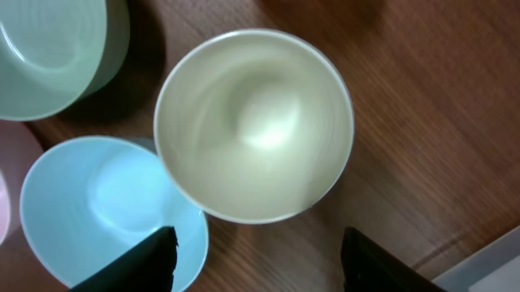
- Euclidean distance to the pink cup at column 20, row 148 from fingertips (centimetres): 21.6
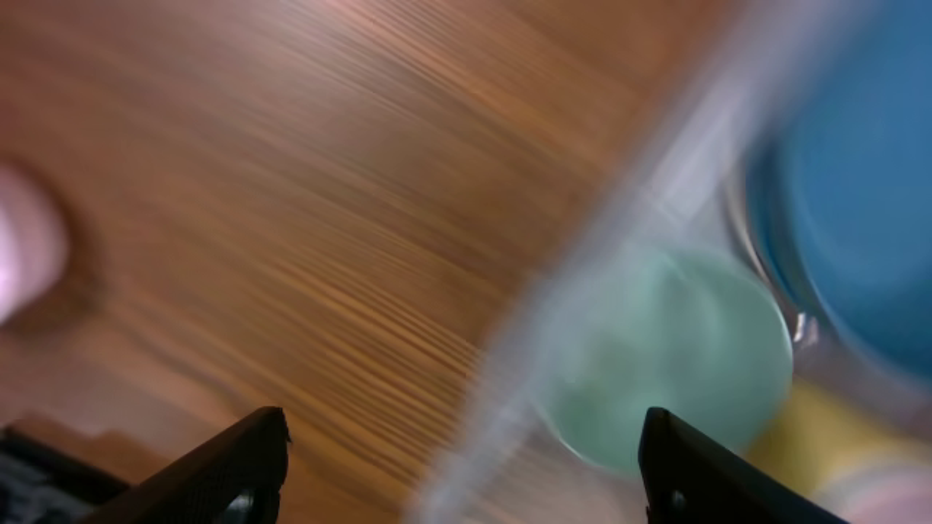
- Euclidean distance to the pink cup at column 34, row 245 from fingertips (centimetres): 33.9
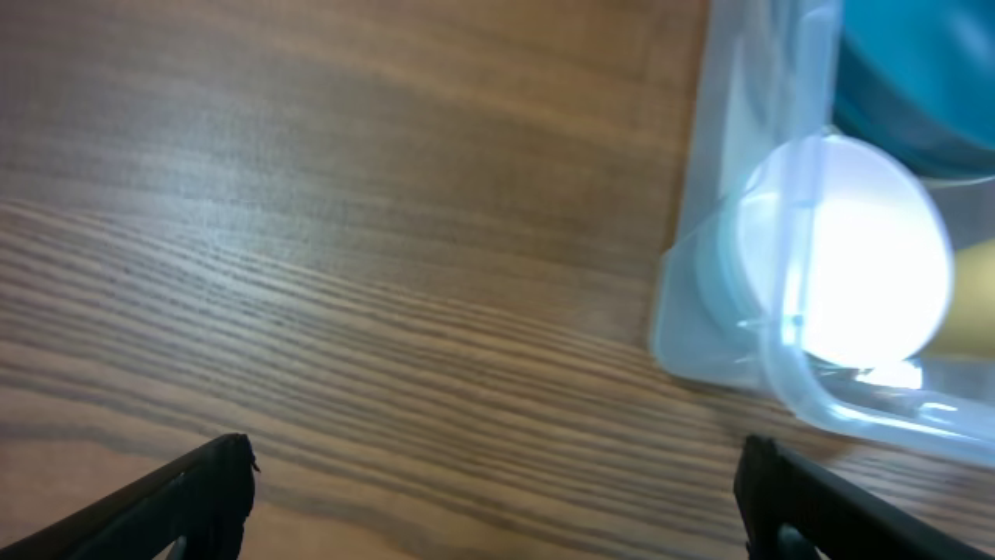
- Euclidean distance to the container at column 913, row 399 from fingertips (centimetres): 33.9
